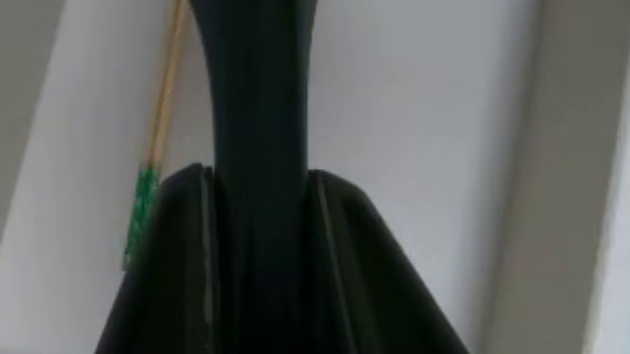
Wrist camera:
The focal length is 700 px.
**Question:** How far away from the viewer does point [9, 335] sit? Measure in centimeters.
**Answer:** 42.4 centimeters

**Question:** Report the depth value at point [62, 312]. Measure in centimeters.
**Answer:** 43.1 centimeters

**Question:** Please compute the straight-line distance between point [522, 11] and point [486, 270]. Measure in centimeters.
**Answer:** 16.8 centimeters

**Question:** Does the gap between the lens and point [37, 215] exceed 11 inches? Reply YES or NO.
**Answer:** YES

